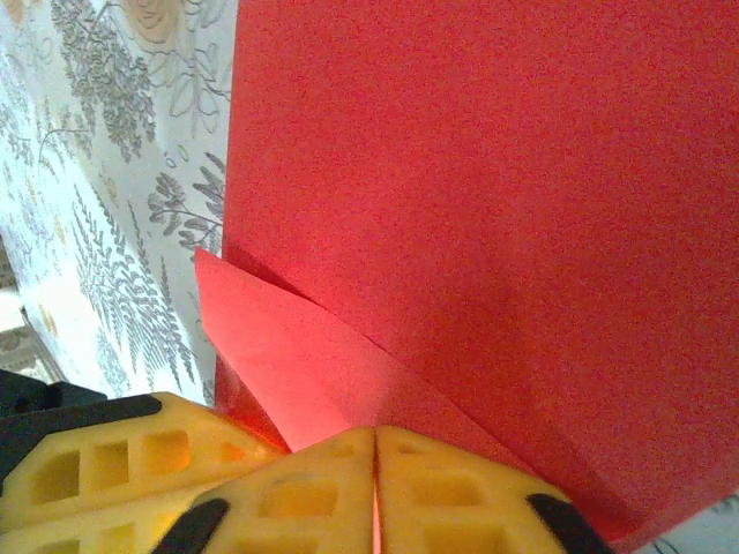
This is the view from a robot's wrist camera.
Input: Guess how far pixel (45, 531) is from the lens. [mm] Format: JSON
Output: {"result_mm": 97}
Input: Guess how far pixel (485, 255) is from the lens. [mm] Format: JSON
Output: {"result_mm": 62}
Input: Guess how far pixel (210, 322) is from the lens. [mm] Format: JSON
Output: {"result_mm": 123}
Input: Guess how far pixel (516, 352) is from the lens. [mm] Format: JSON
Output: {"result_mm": 63}
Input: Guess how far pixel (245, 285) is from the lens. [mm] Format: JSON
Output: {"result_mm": 113}
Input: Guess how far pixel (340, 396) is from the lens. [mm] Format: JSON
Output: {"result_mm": 98}
